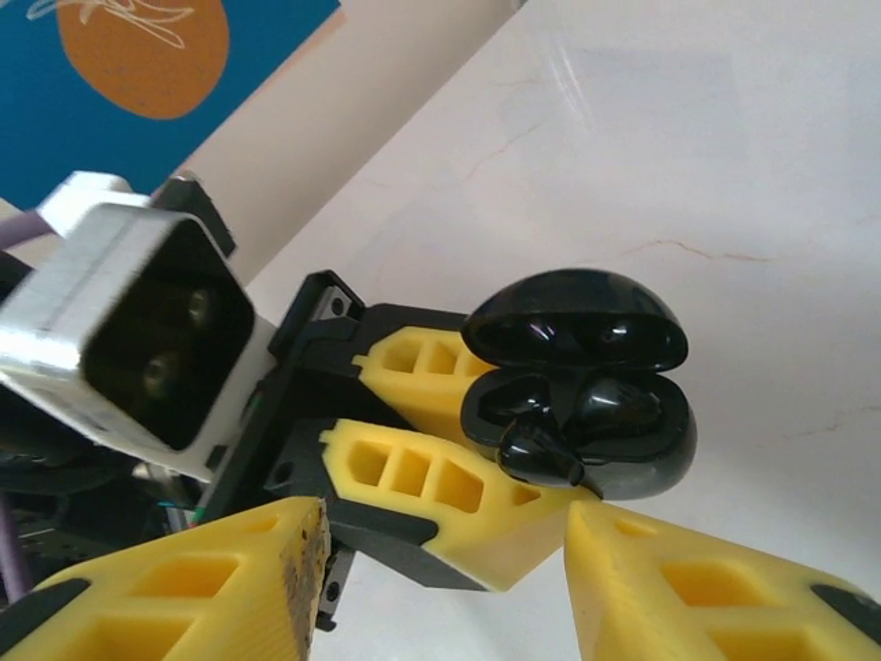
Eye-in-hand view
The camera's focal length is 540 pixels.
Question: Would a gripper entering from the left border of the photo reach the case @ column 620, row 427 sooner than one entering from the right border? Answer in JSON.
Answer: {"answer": "no"}

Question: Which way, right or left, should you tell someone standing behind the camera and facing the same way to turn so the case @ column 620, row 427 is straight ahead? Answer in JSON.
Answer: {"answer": "right"}

